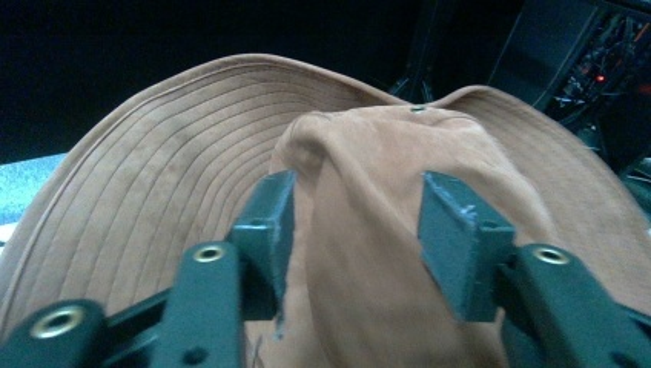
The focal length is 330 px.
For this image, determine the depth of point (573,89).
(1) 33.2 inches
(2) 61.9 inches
2
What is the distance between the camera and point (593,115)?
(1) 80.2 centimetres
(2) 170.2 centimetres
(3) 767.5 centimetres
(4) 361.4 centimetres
2
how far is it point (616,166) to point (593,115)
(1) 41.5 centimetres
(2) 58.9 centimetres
1
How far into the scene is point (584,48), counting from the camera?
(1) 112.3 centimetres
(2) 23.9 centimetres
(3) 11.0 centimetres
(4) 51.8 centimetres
1
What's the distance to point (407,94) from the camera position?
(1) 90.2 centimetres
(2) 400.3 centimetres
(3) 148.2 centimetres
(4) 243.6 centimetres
3
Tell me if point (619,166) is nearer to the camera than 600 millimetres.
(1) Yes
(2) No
2
